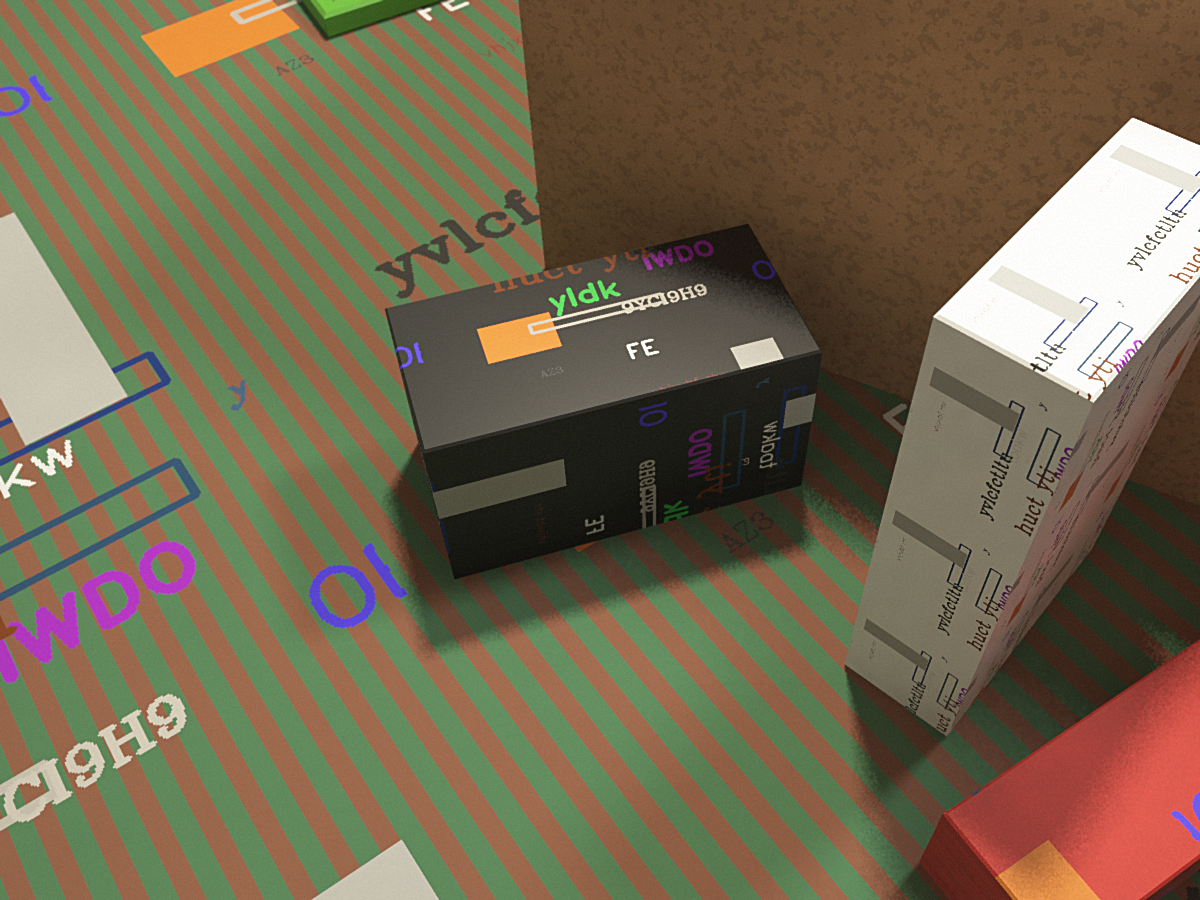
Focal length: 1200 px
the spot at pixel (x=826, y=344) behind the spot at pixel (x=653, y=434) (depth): 7.3 centimetres
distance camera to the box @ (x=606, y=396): 36.3 centimetres
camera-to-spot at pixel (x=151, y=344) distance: 48.3 centimetres
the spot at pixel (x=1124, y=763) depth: 32.0 centimetres
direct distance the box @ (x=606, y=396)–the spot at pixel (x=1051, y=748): 15.9 centimetres
